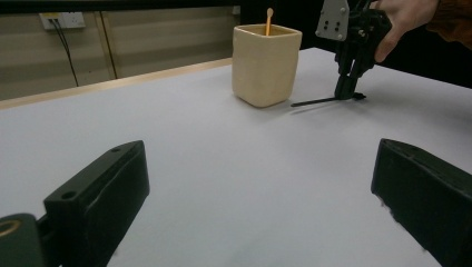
- gripper aperture needed for the cream square cup located at x=264, y=53 (cm)? No need to be exact. Say it as you would aloud.
- ten centimetres
- depth of the cream square cup located at x=264, y=53
In cm, please. No need to be exact. Say it as you would aloud.
- thirty-three centimetres
